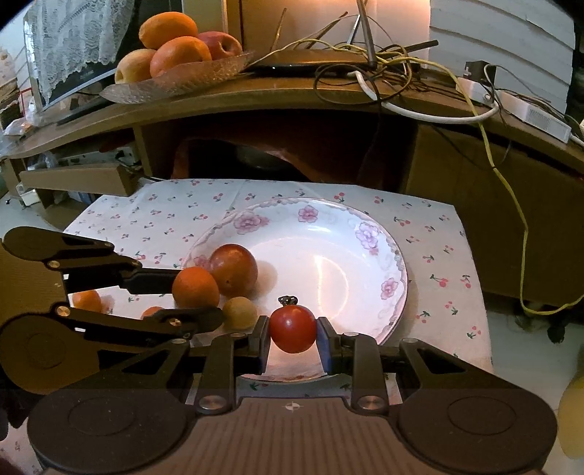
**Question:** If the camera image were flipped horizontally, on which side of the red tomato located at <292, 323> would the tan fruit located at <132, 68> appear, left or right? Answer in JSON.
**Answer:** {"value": "right"}

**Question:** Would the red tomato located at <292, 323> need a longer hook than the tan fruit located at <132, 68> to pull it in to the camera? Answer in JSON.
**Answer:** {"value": "no"}

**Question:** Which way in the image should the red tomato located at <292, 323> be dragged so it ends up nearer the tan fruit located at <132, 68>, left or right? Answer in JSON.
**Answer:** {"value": "left"}

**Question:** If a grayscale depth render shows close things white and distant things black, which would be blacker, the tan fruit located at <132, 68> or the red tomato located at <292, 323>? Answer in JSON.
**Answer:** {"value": "the tan fruit"}

